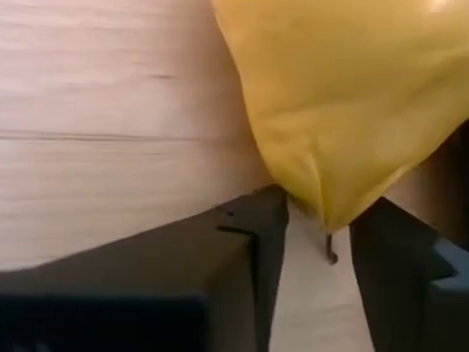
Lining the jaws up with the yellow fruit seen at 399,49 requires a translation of 0.4 inches right and 1.8 inches up.
